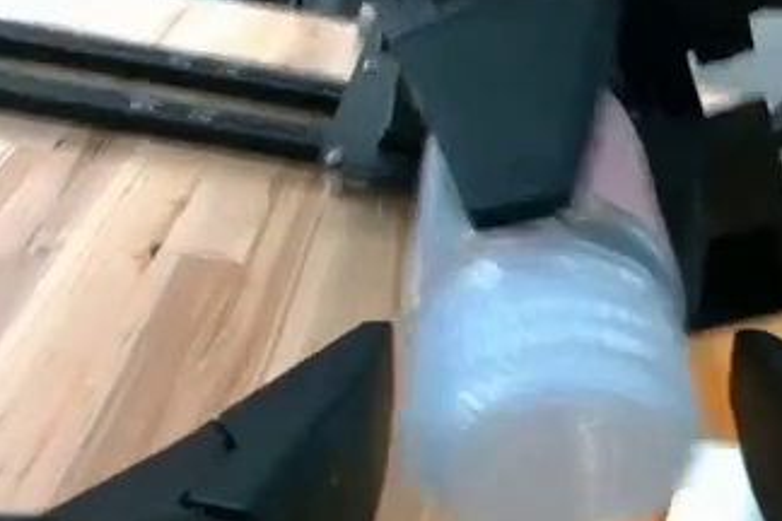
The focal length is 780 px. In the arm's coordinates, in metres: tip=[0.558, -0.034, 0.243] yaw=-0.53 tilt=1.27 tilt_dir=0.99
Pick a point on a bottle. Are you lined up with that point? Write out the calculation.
Bottle: at (549, 411)
Going straight down, the gripper lands at: (574, 369)
Gap right in the image ~ -0.007 m
Gap up in the image ~ -0.019 m
Image right, in the arm's axes = (cos(yaw), sin(yaw)) = (cos(-0.53), sin(-0.53)) = (0.863, -0.506)
Image up, in the arm's axes = (-sin(yaw), cos(yaw)) = (0.506, 0.863)
Move = gap right * image right + gap up * image up = -0.007 * (0.863, -0.506) + (-0.019) * (0.506, 0.863) = (-0.016, -0.013) m
Goal = tip + move = (0.558, -0.034) + (-0.016, -0.013) = (0.542, -0.047) m
Distance to move = sqrt((-0.016)**2 + (-0.013)**2) = 0.021 m
Lined up (within 0.02 m)? 0.021 >= 0.02, so no
